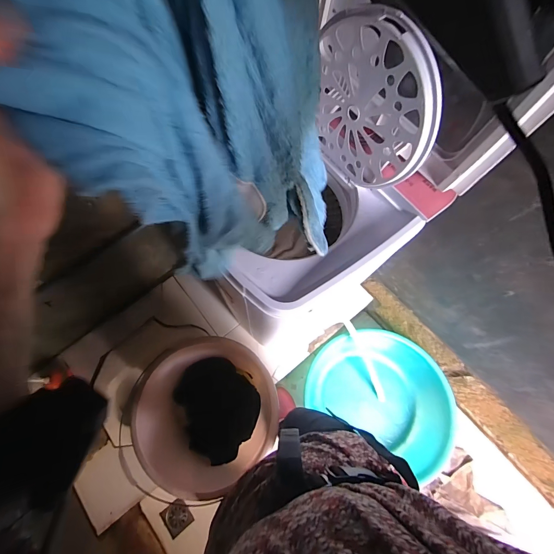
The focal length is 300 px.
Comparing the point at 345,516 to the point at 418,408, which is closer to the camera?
the point at 345,516

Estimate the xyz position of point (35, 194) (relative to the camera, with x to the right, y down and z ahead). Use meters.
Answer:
(-0.101, -0.035, 0.117)

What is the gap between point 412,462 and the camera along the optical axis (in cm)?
113.4

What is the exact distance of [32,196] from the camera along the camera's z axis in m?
0.12

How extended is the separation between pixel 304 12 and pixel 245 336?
1040 millimetres

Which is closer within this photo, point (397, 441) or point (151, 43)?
point (151, 43)

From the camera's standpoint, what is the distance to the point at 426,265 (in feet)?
2.93

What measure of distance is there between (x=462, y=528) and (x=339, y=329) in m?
0.97

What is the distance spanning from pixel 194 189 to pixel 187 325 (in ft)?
3.45

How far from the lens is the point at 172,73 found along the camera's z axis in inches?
5.28

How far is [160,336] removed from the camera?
1.16 m

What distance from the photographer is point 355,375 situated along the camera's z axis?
4.321ft

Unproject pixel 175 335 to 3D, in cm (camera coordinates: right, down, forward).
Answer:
(-40.7, 22.7, 116.8)

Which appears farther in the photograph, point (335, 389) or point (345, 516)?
point (335, 389)

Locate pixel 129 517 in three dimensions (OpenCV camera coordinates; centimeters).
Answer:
(-53.4, 85.9, 107.2)

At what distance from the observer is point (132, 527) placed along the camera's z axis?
106.3 cm

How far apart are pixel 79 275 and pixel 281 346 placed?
73.4 centimetres

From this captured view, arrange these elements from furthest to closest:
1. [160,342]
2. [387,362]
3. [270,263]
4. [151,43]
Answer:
[387,362]
[160,342]
[270,263]
[151,43]

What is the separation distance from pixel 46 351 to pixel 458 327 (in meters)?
1.36

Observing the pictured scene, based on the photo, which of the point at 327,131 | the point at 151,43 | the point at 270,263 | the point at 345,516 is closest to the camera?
the point at 151,43

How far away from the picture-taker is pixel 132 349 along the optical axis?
1.13 metres

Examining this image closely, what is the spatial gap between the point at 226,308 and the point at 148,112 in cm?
104.1

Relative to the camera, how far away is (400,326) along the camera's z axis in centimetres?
123.5
